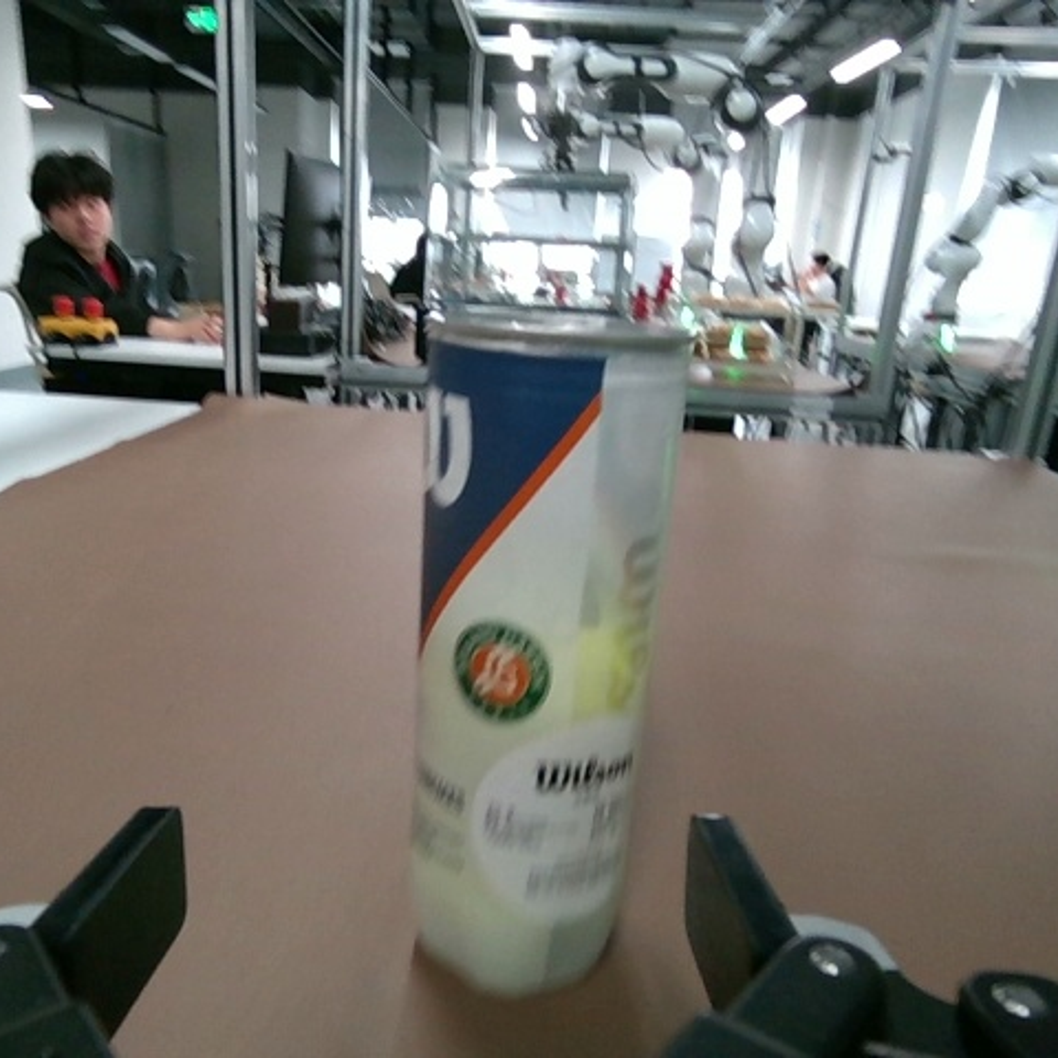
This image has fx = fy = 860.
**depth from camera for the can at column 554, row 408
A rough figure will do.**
Around 21 cm.

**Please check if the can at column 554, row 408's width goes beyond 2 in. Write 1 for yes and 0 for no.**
1

